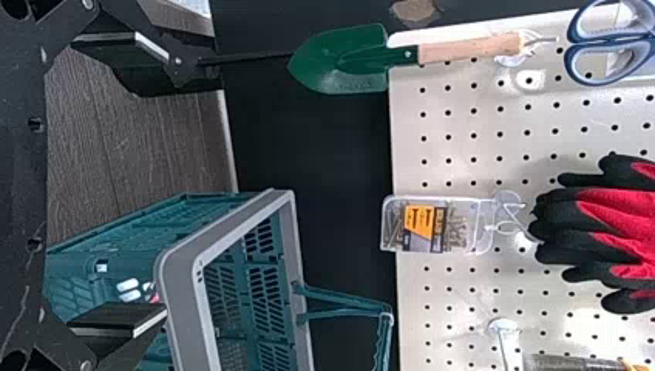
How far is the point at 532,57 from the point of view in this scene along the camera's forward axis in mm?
379

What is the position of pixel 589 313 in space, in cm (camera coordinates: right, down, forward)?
(32.5, 16.0, 41.2)

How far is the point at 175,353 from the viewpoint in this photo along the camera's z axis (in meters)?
0.237

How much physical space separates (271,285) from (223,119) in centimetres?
28.2

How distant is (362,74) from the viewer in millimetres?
336

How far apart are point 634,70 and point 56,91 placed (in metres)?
0.497

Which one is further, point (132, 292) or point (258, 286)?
point (258, 286)

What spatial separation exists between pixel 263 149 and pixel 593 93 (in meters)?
0.444

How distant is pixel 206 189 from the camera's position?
49.8 centimetres

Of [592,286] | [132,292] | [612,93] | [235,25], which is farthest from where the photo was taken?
[235,25]

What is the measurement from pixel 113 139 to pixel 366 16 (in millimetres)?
365

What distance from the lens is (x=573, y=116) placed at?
380 mm

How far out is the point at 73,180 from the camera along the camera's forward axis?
0.295m

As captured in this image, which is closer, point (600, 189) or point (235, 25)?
point (600, 189)

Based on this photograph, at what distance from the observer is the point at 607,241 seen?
283mm

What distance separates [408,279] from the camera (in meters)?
0.458

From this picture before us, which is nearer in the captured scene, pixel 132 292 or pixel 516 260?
pixel 132 292

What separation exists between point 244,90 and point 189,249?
36.2 centimetres

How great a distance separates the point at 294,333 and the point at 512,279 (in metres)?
0.293

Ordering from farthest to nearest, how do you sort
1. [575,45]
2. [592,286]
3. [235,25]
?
[235,25] → [592,286] → [575,45]

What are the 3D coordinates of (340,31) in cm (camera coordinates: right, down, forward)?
(1.3, -15.1, 32.9)

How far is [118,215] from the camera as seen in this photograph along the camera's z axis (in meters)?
0.341

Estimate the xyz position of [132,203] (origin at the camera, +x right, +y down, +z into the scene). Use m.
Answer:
(-0.212, 0.021, 0.359)
